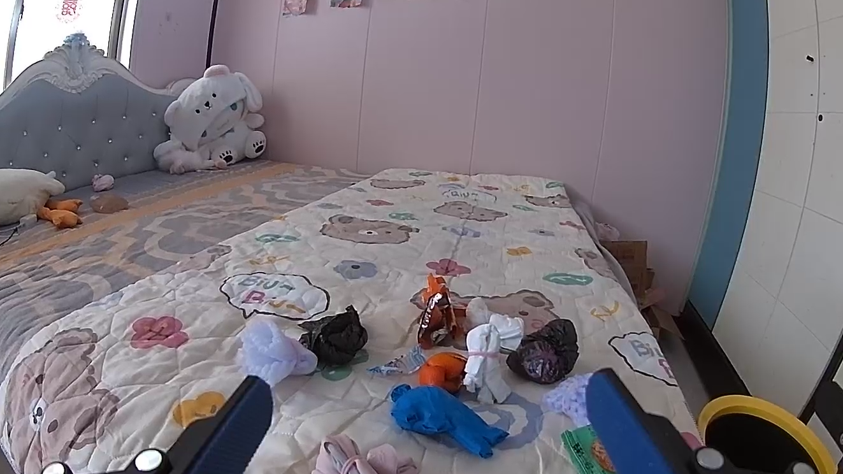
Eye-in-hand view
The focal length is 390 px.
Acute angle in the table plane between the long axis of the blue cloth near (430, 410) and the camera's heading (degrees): 70
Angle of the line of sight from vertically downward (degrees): 74
